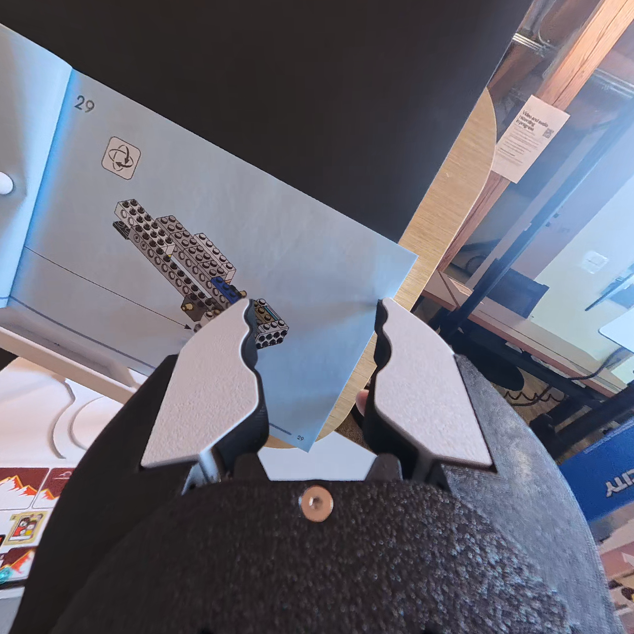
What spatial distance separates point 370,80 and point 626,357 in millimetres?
3142

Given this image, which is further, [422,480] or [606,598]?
[422,480]

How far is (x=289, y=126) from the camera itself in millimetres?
128

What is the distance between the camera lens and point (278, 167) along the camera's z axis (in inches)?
5.19

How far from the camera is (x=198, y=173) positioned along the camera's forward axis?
0.133 metres

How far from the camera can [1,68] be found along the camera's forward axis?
0.379ft

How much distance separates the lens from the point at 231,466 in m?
0.068

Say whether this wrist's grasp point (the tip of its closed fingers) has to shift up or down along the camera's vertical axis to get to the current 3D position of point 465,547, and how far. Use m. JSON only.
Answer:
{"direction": "down", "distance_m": 0.047}

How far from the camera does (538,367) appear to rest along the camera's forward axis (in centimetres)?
141.1

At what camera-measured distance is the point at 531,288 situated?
191.7 cm

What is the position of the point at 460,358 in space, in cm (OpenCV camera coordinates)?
(4.8, 1.4, 8.9)

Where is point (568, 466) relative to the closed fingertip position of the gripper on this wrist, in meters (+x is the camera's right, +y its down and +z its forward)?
(0.212, 0.134, 0.080)

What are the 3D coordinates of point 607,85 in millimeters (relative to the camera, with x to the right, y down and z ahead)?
(2812, -2237, 2573)

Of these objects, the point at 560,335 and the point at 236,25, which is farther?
the point at 560,335

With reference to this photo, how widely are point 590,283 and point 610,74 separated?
2.130m

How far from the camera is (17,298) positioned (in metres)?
0.143

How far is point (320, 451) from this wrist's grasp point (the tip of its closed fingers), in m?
0.275

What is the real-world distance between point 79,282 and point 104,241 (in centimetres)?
2.6

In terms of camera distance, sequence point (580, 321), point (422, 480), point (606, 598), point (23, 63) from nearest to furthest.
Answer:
point (606, 598)
point (422, 480)
point (23, 63)
point (580, 321)

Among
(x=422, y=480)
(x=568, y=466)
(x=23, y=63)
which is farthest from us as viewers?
(x=568, y=466)

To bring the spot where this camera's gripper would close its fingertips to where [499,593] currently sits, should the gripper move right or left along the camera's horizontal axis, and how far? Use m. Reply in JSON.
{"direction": "right", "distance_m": 0.027}

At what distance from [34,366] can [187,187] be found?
0.972 feet

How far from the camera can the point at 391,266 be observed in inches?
5.43

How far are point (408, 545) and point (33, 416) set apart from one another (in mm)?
344

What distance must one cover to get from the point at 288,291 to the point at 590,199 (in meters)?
4.476

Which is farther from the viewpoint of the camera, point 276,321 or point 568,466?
point 568,466

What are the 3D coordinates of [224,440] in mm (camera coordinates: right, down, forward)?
(-22, 30, 65)
